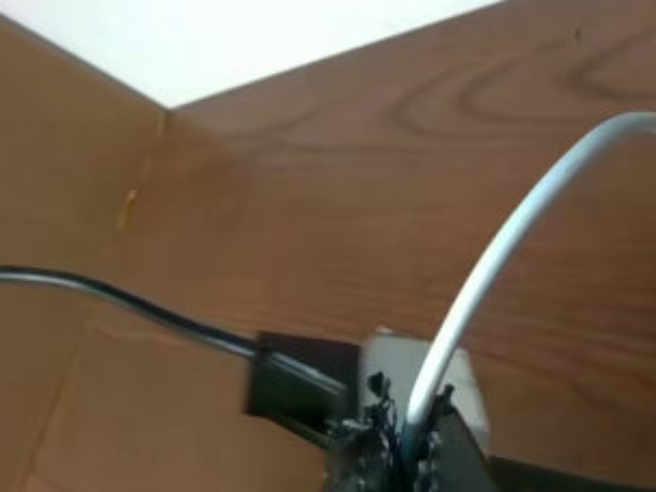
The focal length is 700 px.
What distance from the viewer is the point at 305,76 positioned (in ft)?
2.726

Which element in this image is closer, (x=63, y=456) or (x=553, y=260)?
(x=553, y=260)

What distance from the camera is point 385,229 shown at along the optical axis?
623 mm

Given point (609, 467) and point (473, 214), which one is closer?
point (609, 467)

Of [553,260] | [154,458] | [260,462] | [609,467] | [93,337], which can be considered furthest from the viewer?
[93,337]

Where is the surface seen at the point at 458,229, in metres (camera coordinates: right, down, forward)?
(0.106, -0.013, 0.558)

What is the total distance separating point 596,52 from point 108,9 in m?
0.603

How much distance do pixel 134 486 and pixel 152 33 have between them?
535mm

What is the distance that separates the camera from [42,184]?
0.978m

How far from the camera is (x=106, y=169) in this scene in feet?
3.395

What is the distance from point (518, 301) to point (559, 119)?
0.146 meters

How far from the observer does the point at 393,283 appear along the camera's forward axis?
1.934 ft

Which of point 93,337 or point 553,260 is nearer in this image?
point 553,260

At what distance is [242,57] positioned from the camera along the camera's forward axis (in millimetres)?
873

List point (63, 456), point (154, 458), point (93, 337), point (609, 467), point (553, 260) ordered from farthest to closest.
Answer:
point (93, 337), point (63, 456), point (154, 458), point (553, 260), point (609, 467)

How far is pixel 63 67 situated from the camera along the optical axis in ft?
3.270

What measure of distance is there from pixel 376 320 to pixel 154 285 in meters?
0.406

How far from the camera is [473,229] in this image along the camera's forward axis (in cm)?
54.6

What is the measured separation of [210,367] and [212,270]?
121mm

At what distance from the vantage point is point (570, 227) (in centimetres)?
47.9

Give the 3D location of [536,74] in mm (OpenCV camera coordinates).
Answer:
(172, -141, 558)

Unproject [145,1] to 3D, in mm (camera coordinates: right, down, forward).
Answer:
(-211, -286, 823)

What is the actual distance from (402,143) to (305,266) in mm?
152
